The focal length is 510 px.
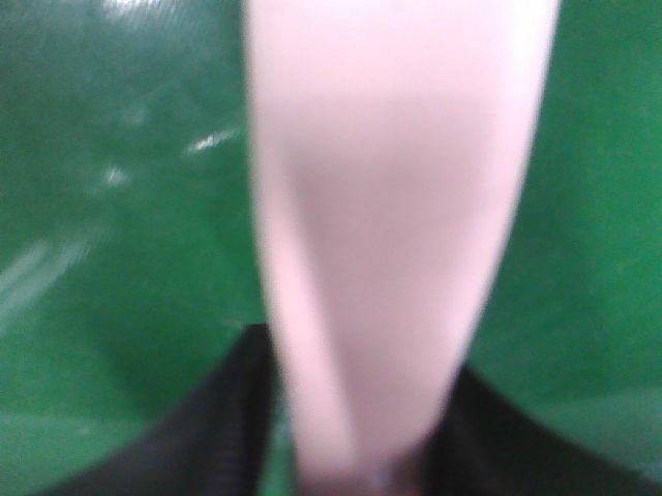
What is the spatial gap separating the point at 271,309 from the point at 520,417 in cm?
8.0

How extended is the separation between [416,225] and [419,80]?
2.3 cm

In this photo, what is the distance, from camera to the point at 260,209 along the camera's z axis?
0.422 ft

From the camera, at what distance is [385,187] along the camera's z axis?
8.4 centimetres

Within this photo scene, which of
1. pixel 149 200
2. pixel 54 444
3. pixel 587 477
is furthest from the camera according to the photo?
pixel 54 444

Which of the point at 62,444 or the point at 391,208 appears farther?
the point at 62,444

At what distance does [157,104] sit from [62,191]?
0.033m

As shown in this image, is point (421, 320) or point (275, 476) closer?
point (421, 320)

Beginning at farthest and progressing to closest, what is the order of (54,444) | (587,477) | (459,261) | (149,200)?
1. (54,444)
2. (149,200)
3. (459,261)
4. (587,477)

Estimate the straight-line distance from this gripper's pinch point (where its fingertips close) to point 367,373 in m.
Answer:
0.032

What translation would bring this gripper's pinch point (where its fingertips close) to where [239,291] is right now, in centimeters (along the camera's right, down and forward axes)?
(-2.5, -1.4, 1.8)

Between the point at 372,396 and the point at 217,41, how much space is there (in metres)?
0.080

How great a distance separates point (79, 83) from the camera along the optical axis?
11.5cm

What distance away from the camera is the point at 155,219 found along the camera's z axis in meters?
0.129

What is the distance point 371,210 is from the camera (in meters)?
0.084

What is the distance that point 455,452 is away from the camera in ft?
0.233

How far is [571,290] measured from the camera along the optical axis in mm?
146

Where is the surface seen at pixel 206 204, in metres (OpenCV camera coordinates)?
(-0.032, -0.007, 0.128)

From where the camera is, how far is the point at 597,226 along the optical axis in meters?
0.138

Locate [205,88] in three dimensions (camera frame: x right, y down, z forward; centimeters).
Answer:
(-2.9, -3.3, 11.7)

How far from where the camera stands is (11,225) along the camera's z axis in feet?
0.421

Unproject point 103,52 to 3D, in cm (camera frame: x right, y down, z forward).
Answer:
(-5.0, -3.9, 11.2)

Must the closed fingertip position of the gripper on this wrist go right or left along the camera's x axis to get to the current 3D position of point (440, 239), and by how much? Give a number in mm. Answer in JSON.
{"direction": "right", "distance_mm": 19}

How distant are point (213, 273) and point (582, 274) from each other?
0.102 meters

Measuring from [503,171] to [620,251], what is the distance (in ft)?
0.153

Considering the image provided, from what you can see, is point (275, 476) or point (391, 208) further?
point (275, 476)

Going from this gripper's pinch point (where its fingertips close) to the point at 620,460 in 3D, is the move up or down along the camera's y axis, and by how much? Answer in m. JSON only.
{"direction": "down", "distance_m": 0.047}
